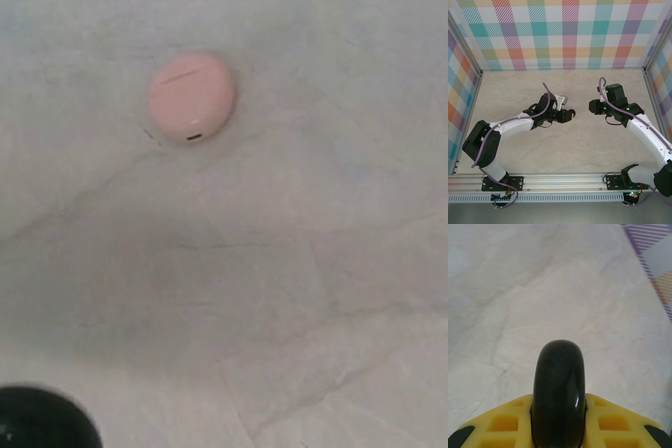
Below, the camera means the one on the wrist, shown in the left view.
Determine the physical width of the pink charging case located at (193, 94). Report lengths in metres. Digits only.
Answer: 0.050
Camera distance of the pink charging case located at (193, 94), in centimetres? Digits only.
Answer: 35.1
